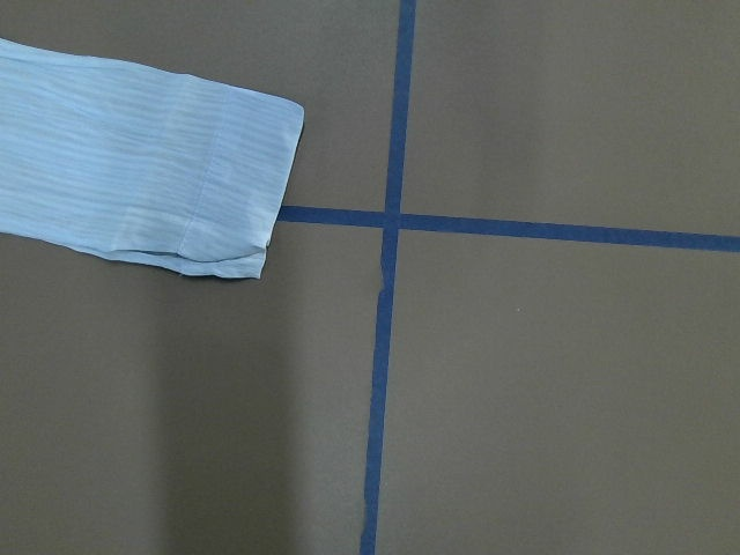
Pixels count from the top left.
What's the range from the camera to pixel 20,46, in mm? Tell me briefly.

Measured from the camera, pixel 20,46 is 330 mm away.

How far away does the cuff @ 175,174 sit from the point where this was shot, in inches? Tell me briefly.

The depth of the cuff @ 175,174 is 13.2 in.

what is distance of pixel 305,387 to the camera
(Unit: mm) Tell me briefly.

Pixel 305,387 appears at a camera distance of 347 mm.

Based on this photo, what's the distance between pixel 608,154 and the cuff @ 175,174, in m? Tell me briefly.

Straight-line distance, pixel 608,154 to the cuff @ 175,174: 0.277 m.

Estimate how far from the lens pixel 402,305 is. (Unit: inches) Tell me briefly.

Measured from the camera, pixel 402,305 is 13.6 in away.

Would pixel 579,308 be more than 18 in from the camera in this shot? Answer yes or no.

no

